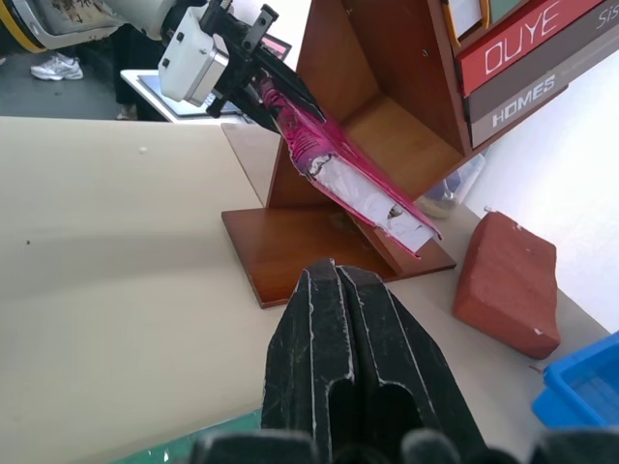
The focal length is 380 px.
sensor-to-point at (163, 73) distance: 258 mm
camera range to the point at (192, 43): 241 mm
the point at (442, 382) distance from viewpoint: 61 mm
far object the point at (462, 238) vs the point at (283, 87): the point at (462, 238)
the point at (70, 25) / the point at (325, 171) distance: 226 mm
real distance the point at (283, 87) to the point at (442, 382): 258 mm
